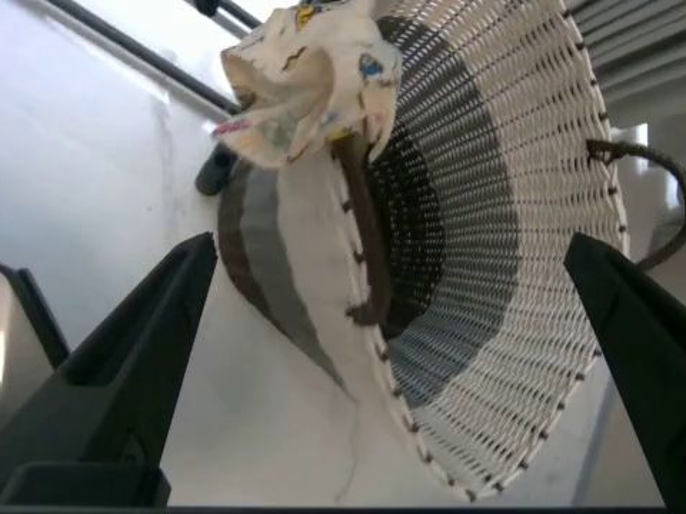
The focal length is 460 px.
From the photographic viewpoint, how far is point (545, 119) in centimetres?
50.8

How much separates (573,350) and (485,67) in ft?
1.089

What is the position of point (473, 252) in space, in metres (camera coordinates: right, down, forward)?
(0.185, -0.007, 0.651)

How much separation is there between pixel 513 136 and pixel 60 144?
582 mm

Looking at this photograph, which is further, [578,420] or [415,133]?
[578,420]

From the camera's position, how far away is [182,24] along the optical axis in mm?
692

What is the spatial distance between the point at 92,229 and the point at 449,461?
0.540 metres

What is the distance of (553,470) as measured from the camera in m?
0.967

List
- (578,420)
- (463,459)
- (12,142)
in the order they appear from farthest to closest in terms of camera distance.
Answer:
(578,420) > (12,142) > (463,459)

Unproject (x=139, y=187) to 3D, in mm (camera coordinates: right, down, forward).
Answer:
(-289, -99, 662)

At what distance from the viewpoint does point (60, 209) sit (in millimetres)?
618

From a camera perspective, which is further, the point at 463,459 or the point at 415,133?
the point at 415,133

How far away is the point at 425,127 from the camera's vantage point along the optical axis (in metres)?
0.646

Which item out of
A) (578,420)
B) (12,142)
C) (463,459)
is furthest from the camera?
(578,420)

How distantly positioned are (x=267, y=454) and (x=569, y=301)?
510 millimetres

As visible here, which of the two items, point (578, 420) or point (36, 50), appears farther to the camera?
point (578, 420)

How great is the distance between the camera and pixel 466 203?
2.131 feet

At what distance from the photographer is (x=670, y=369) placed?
0.136 meters

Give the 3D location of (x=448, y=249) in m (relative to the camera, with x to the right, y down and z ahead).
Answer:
(0.160, -0.012, 0.698)

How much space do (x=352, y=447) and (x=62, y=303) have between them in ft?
1.642

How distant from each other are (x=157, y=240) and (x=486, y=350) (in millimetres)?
473

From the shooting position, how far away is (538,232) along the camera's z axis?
21.97 inches

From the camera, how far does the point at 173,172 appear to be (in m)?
0.683
